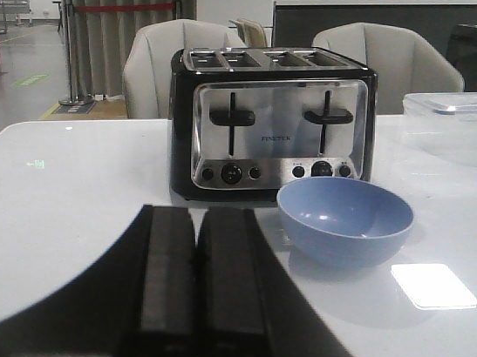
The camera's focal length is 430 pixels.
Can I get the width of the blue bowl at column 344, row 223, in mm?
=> Approximately 124 mm.
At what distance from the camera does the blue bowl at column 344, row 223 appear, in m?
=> 0.493 m, roughly.
